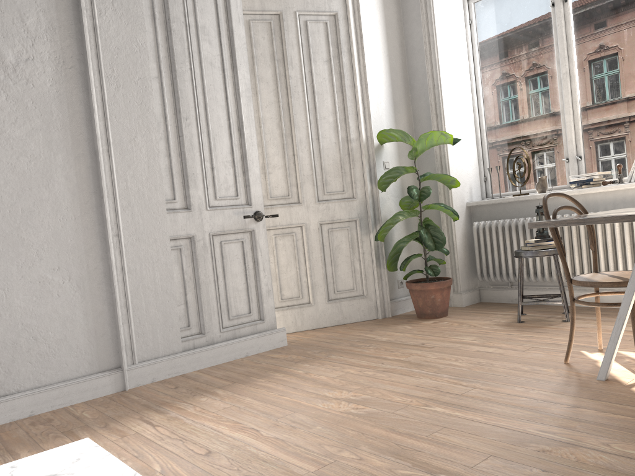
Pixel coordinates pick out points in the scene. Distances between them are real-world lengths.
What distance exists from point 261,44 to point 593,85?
2718 millimetres

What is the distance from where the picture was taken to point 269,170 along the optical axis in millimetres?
4564

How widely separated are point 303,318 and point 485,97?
2684 millimetres

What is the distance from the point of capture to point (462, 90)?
5137 mm

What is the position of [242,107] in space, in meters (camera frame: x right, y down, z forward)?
(-0.55, -0.99, 4.02)

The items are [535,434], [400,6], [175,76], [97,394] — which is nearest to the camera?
[535,434]

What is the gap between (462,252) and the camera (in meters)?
5.03

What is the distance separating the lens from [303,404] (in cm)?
272

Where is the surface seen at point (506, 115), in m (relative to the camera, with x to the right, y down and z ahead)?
(1.73, -1.16, 5.03)

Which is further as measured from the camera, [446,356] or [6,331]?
[446,356]

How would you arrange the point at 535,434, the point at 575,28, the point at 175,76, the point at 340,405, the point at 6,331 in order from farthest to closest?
the point at 575,28 > the point at 175,76 > the point at 6,331 > the point at 340,405 > the point at 535,434

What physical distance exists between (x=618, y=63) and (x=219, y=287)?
3.50 meters

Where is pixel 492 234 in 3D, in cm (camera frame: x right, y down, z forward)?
(154, -7, 486)

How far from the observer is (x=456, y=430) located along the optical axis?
220 cm

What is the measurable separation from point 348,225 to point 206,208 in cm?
141

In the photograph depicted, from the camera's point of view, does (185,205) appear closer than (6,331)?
No

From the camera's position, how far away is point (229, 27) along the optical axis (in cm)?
400

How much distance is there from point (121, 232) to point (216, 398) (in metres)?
1.19

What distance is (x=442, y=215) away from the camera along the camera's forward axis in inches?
198

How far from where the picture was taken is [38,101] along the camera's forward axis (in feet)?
10.2

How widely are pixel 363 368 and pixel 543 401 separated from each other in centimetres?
111

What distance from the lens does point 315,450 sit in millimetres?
2142

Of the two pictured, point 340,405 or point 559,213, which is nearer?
point 340,405
